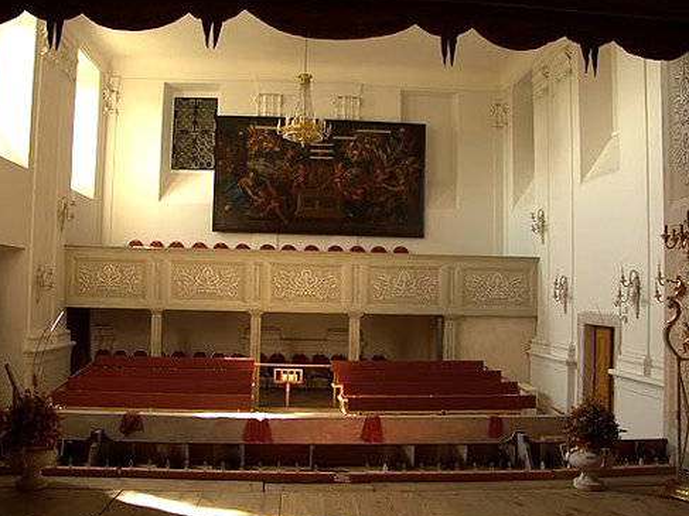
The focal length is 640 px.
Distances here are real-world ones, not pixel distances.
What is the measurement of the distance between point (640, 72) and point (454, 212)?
564 centimetres

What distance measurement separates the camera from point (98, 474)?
169 inches

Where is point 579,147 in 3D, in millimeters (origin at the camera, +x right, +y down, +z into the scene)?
(3705, -1741, 10231)

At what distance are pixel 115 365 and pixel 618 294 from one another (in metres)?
7.23

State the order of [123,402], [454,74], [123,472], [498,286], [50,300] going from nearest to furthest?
[123,472], [123,402], [50,300], [498,286], [454,74]

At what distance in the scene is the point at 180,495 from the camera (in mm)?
3921

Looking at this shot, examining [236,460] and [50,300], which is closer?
[236,460]

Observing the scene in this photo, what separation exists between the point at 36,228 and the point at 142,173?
4.07m

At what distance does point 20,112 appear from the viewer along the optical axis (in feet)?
29.6

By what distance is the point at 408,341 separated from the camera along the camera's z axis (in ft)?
44.6

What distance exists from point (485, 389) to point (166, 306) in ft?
18.5

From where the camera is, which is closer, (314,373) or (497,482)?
(497,482)

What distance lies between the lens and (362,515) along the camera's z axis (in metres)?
3.67

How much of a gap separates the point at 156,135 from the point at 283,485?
1054 centimetres

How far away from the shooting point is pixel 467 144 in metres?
13.9

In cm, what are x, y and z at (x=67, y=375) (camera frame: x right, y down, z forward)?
(-471, 200, 1066)

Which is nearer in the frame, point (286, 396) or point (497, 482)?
point (497, 482)

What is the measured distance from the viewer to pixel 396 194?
1349cm

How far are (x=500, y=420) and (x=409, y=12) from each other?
3836 millimetres

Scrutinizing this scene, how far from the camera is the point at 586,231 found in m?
10.00

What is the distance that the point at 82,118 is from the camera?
487 inches

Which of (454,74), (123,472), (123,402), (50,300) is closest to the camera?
(123,472)

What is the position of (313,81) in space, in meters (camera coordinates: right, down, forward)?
(-0.67, -3.81, 13.77)
